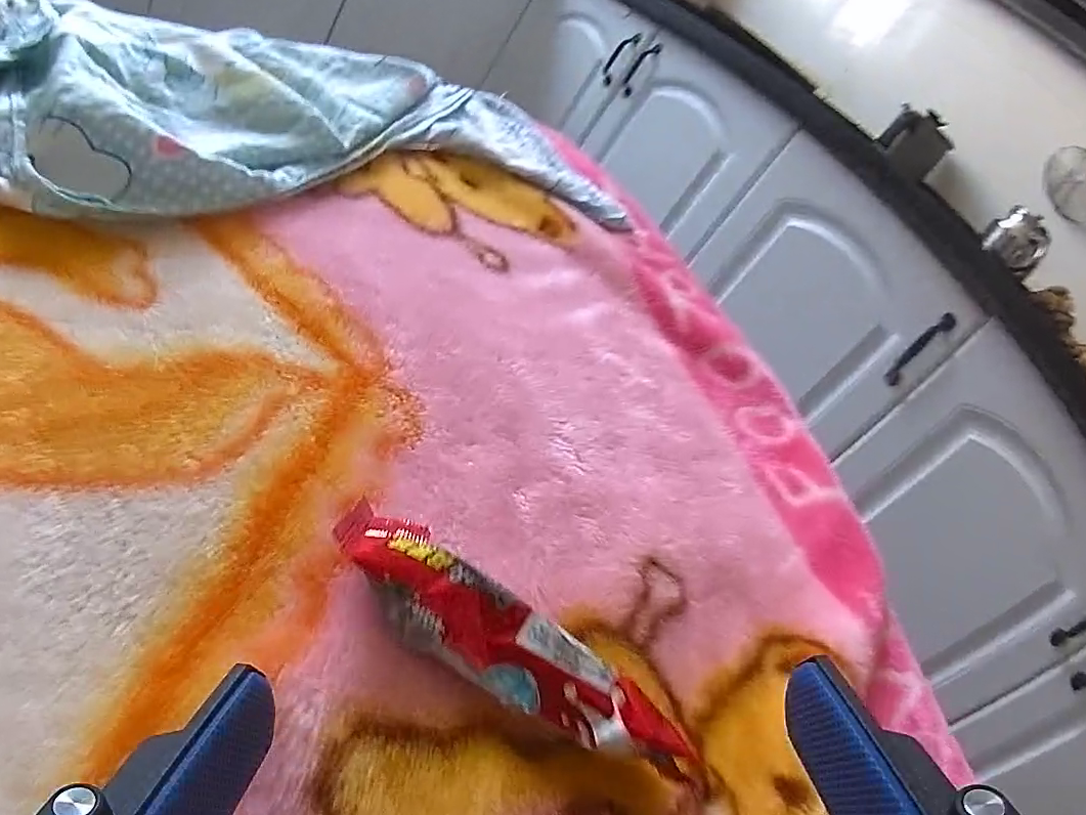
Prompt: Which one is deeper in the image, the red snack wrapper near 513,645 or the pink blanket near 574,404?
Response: the pink blanket

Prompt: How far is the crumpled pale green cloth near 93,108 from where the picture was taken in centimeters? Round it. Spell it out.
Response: seventeen centimetres

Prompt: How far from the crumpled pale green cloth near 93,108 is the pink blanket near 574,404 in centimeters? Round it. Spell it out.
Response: twenty-four centimetres

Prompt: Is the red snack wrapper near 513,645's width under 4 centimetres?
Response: yes

